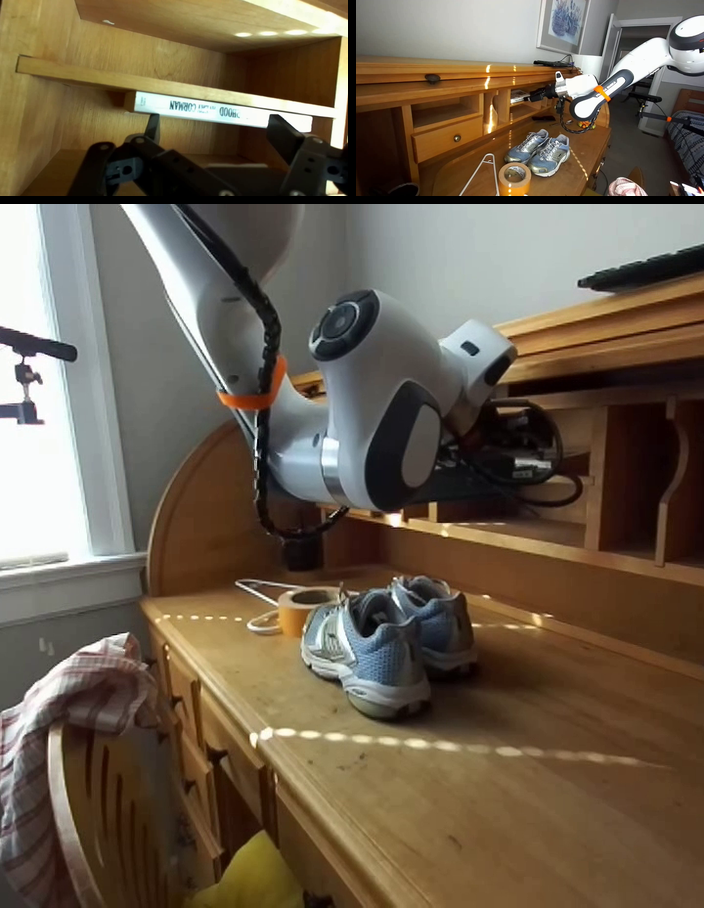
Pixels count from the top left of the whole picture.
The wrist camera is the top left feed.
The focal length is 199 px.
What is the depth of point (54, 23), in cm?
14.2
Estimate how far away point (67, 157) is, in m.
0.21
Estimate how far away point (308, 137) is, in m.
0.12
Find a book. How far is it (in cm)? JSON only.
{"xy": [218, 111], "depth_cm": 15.9}
